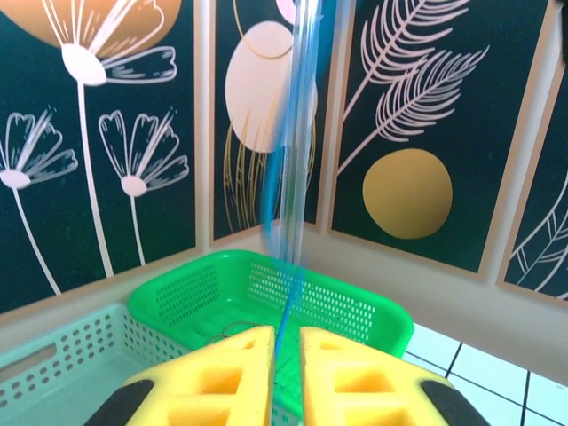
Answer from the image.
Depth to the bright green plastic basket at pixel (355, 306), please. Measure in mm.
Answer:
Close to 565 millimetres.
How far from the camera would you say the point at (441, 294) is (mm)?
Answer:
Depth: 680 millimetres.
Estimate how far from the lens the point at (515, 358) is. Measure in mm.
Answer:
It's about 618 millimetres away.
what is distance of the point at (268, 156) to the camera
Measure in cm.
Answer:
Around 75.7 centimetres.
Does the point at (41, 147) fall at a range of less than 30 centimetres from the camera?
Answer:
no
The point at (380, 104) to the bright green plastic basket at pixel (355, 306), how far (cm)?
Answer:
approx 38.8 centimetres
